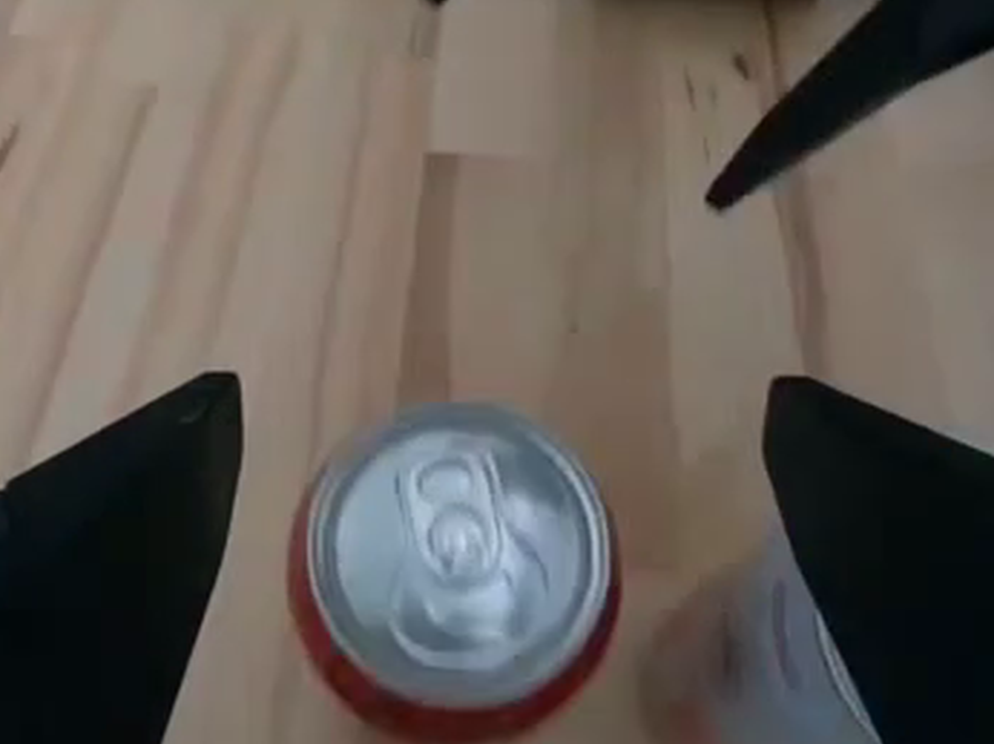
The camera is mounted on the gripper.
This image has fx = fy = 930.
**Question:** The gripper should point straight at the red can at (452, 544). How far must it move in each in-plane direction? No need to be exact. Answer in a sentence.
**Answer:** Aligning the claw with the red can at (452, 544) in the tool frame takes 1 centimetre left and 5 centimetres down.

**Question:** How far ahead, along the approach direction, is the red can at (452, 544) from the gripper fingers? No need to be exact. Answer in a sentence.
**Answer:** The forward distance from the fingertips along the approach axis to the red can at (452, 544) is 5 centimetres.

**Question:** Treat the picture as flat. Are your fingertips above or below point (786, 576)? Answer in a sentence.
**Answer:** In the picture, the fingertips are above point (786, 576).

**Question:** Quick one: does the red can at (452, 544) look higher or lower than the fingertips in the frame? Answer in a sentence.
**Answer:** The red can at (452, 544) is lower in the frame.

